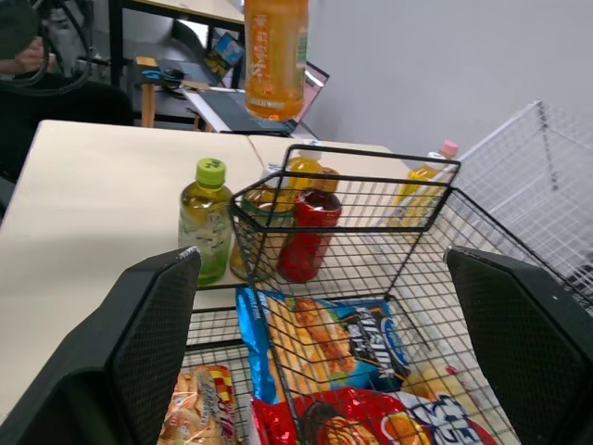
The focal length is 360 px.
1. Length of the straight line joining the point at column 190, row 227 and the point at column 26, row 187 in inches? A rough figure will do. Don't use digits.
eleven inches
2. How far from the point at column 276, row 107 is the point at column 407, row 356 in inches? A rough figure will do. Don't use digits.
ten inches
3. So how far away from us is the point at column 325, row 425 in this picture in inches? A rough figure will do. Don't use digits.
ten inches
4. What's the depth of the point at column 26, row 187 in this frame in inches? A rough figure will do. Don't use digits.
nineteen inches
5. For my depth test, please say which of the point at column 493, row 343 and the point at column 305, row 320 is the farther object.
the point at column 305, row 320
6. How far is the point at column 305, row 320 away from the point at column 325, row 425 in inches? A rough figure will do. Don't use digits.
three inches
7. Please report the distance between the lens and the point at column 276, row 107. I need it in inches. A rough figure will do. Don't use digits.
thirteen inches
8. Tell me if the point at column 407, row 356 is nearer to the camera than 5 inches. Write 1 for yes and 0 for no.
0
